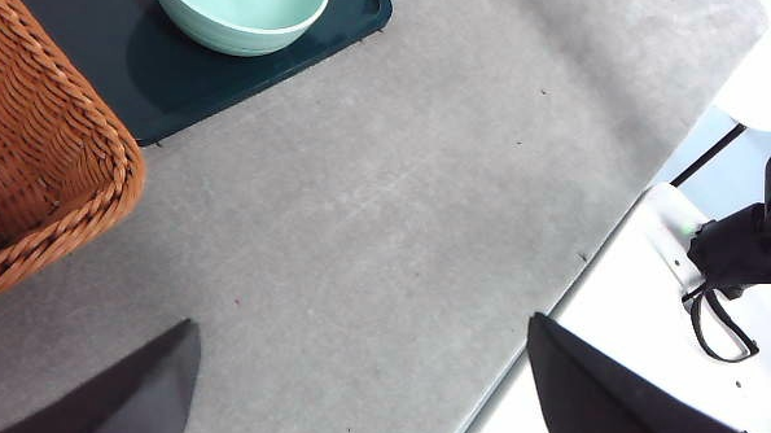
Prompt: Does reaching the wicker basket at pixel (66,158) mean moving the hand left or right?
Response: Left

Prompt: i need the depth for the wicker basket
(Unit: cm)
Response: 30.8 centimeters

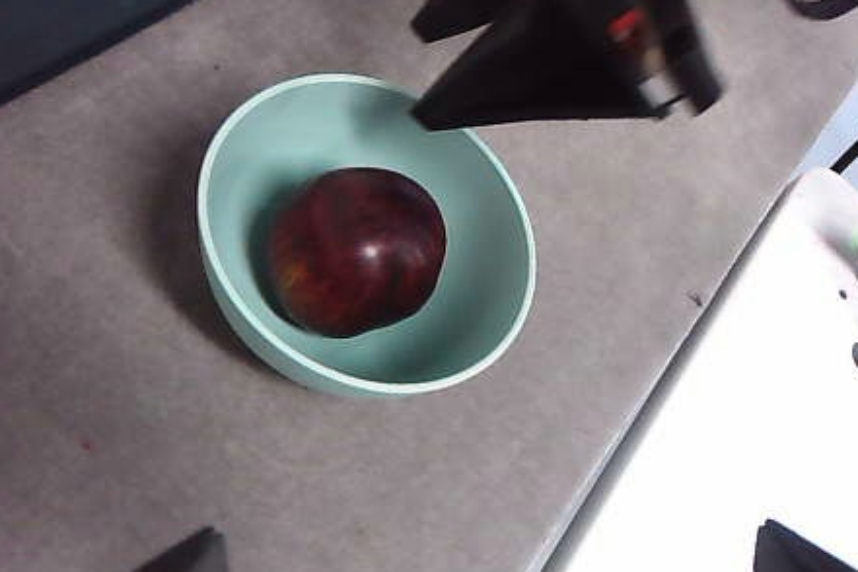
Prompt: Does reaching the teal bowl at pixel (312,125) mean moving the hand left or right?
Response: Left

Prompt: i need the depth for the teal bowl
(Unit: cm)
Response: 32.4 centimeters

